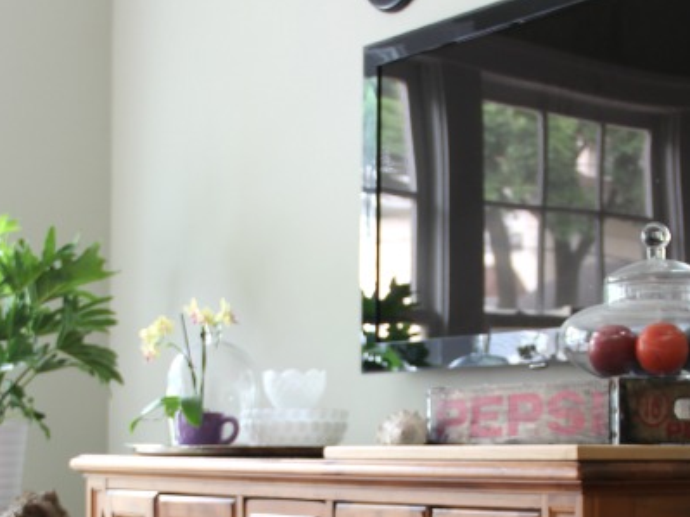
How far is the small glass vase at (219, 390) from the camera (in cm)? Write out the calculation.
Endpoints: (225, 337), (225, 444)
Physical size ≈ 23.8 cm
Size in the image = 444 - 337 = 107 px
Focal length ≈ 1600 px
Depth = focal length × physical size / size in the image = 1600 × 23.8 / 107 = 355.9 cm
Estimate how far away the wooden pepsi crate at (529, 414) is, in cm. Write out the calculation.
Endpoints: (426, 414), (610, 412)
Physical size ≈ 28.3 cm
Size in the image = √((610 - 426)² + (414 - 412)²) = 184 px
Depth = focal length × physical size / size in the image = 1600 × 28.3 / 184 = 246.1 cm
